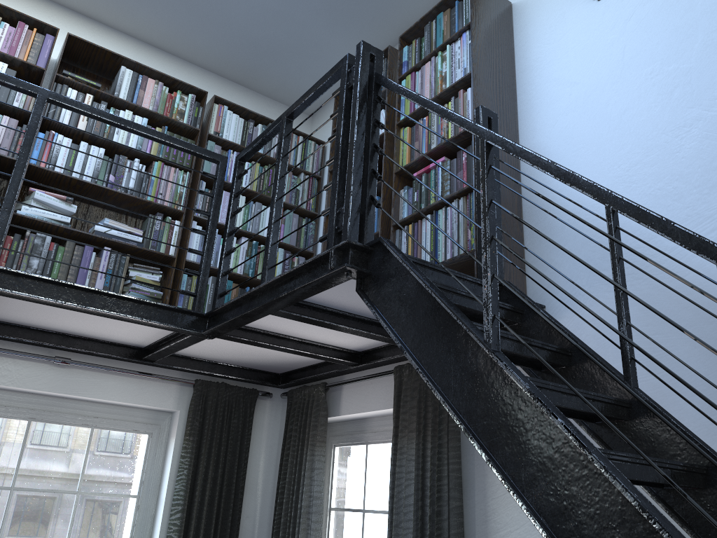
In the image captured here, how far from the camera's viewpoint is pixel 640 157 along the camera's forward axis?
2.28m

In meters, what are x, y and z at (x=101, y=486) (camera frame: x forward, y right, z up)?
(3.36, -1.39, -1.31)

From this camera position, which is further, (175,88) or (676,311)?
(175,88)

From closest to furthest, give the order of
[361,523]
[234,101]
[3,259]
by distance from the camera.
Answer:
[3,259]
[361,523]
[234,101]

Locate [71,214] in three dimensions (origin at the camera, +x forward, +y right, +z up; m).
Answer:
(3.34, -1.55, 0.16)

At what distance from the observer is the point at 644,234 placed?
2.18 m

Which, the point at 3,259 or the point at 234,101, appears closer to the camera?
the point at 3,259

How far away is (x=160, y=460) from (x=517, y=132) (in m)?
2.66

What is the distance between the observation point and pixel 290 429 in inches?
141

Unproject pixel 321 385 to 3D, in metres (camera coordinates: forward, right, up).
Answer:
(3.46, -0.21, -0.79)

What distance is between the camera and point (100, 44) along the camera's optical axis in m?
3.96

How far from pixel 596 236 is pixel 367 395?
149cm

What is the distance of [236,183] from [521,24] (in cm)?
161

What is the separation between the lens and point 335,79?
8.13 feet

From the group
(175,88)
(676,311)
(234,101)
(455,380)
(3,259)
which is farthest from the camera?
(234,101)

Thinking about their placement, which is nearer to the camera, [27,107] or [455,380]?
[455,380]

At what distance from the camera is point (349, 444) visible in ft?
11.4

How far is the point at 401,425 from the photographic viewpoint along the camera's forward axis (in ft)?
9.11

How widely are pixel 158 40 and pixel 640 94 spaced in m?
3.08

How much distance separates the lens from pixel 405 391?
2.84 metres

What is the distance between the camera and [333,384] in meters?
3.39

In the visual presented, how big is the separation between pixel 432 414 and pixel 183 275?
1.69 m

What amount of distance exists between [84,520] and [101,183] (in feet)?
5.88
